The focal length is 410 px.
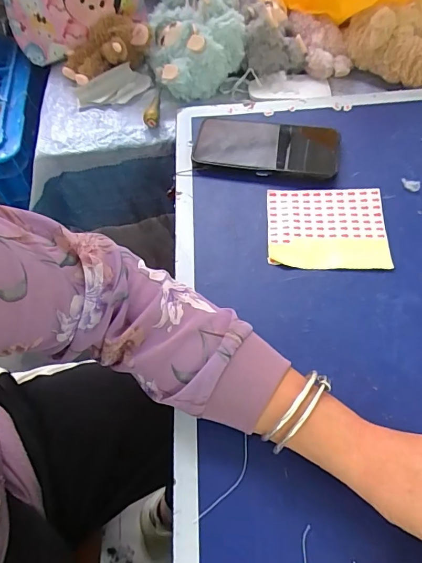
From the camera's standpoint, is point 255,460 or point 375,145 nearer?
point 255,460

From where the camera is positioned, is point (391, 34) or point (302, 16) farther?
point (302, 16)

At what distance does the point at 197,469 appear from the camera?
0.324m

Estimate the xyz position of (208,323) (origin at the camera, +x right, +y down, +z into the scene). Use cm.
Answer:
(-0.2, 3.2, 32.0)

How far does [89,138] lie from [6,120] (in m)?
0.127

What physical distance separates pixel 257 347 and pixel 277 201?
192 mm

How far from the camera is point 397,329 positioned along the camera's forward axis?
0.376m

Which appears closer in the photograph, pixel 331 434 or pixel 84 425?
pixel 331 434

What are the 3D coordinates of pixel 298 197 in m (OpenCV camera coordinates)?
(0.096, -0.091, 0.451)

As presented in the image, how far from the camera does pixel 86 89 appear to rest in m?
0.573

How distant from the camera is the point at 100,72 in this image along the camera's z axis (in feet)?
1.890

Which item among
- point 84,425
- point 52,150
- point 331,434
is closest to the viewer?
point 331,434

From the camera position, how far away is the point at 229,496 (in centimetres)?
31.4

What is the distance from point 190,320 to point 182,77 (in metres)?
0.371

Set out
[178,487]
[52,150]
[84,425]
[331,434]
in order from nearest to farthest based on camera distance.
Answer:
[331,434], [178,487], [84,425], [52,150]

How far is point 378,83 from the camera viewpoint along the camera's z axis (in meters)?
0.555

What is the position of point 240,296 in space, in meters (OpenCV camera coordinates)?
(0.029, 0.014, 0.399)

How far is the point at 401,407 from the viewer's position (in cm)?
33.9

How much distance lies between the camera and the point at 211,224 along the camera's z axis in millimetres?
439

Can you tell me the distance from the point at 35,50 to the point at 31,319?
1.630 feet

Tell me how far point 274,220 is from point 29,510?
0.379m

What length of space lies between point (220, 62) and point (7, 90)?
0.313m

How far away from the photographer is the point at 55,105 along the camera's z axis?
0.579m
